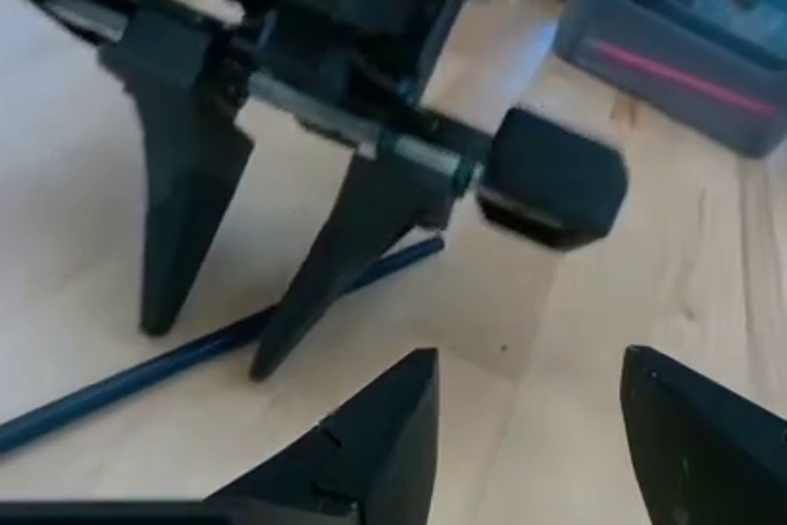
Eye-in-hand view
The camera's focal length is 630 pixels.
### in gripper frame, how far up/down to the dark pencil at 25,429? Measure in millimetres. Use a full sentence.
For the arm to point straight at the dark pencil at 25,429, its up/down shift in the gripper frame is 33 mm down.

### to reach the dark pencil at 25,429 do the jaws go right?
nope

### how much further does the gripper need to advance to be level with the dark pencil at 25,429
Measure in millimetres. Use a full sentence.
Only counting the approach direction, the dark pencil at 25,429 is forward of the fingertip plane by 33 mm.

